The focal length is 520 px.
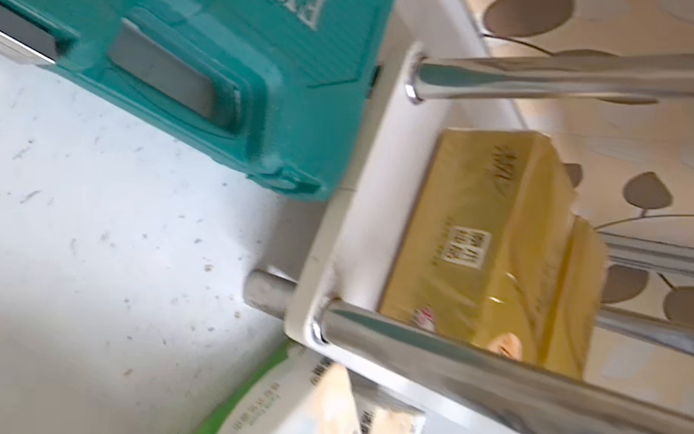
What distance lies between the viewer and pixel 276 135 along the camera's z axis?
27.5cm

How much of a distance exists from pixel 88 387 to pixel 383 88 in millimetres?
247

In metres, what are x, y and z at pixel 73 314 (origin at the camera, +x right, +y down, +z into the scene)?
(-0.144, 0.049, 0.250)

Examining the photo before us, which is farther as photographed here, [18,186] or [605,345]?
[605,345]

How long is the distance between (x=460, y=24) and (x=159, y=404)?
1.476 ft

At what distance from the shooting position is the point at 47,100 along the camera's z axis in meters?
0.221

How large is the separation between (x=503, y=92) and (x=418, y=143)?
2.59 inches

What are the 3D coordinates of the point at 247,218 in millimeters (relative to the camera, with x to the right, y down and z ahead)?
(-68, 1, 345)

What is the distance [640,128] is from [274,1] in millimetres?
569

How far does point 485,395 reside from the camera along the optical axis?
0.264 m

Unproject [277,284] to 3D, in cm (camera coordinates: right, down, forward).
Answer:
(-4.7, 4.2, 34.6)

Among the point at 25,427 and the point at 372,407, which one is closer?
the point at 25,427

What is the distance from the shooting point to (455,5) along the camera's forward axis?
0.556 m

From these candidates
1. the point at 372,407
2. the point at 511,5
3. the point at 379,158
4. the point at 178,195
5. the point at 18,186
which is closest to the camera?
the point at 18,186

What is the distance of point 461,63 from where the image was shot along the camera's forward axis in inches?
13.43

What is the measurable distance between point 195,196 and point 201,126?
65 mm

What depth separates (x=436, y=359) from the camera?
10.89 inches

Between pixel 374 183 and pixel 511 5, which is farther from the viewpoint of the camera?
pixel 511 5

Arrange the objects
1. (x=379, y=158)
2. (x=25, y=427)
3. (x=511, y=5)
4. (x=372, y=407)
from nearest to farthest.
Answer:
1. (x=25, y=427)
2. (x=379, y=158)
3. (x=372, y=407)
4. (x=511, y=5)

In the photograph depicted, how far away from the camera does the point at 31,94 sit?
214 mm

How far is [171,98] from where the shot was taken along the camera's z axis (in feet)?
0.778

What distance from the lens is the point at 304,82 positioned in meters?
0.284

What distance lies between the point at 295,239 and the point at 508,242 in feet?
0.449
